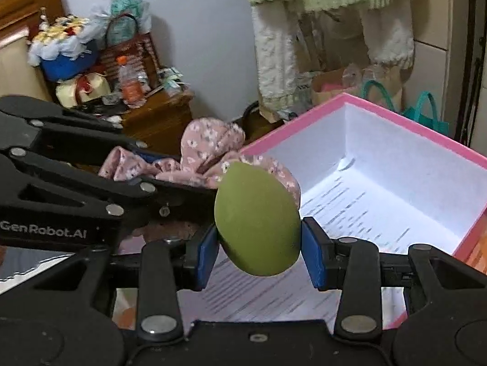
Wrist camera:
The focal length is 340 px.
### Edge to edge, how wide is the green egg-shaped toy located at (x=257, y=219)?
Around 35 mm

